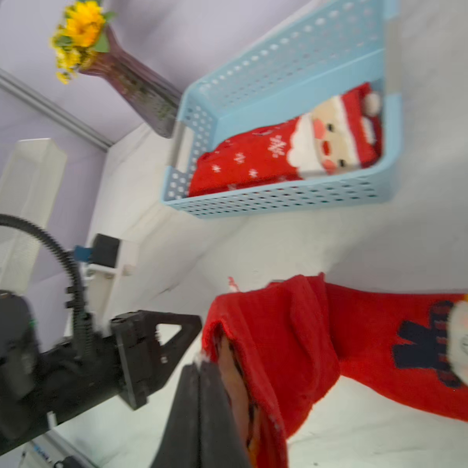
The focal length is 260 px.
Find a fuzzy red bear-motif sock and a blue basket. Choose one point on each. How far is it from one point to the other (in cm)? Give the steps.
Fuzzy red bear-motif sock: pixel (465, 356), depth: about 20.2 cm
Blue basket: pixel (335, 51), depth: about 34.0 cm
Gap in the image plane: about 30.8 cm
Depth gap = 34.0 - 20.2 = 13.8 cm
Straight-line distance = sqrt(gap in the image plane^2 + depth gap^2) = sqrt(30.8^2 + 13.8^2) = 33.8 cm
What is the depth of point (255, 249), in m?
0.36
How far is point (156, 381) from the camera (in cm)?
24.8
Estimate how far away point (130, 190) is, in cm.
66.7
